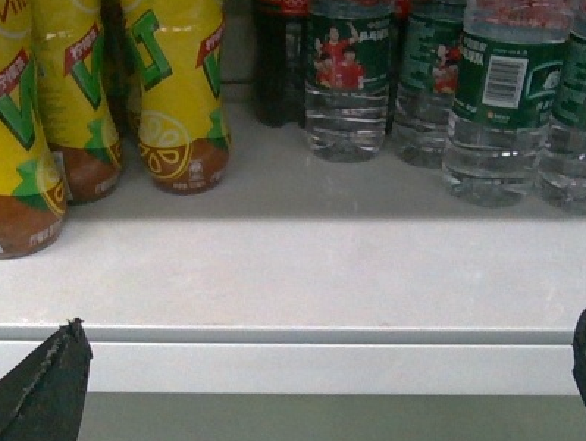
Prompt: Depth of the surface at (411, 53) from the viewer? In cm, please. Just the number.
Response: 44.1

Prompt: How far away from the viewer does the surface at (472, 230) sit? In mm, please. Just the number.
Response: 397

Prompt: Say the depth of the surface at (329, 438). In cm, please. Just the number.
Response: 54.9

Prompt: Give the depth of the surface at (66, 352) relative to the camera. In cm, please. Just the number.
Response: 8.9

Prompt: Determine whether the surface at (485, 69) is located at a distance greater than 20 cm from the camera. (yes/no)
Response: yes

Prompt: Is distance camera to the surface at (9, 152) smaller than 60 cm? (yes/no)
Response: yes

